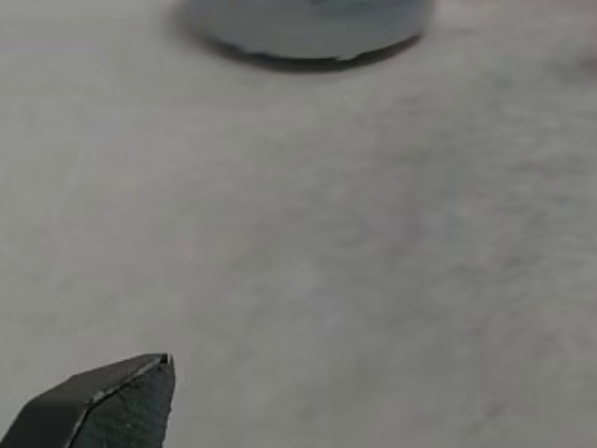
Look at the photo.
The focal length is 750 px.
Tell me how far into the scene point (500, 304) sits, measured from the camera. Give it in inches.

6.9 inches.

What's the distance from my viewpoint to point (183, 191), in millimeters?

215 millimeters.

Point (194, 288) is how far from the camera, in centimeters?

18.2 centimeters.

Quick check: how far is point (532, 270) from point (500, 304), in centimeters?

1.5 centimeters.

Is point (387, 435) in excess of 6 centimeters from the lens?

Yes.

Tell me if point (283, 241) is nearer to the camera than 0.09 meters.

No.

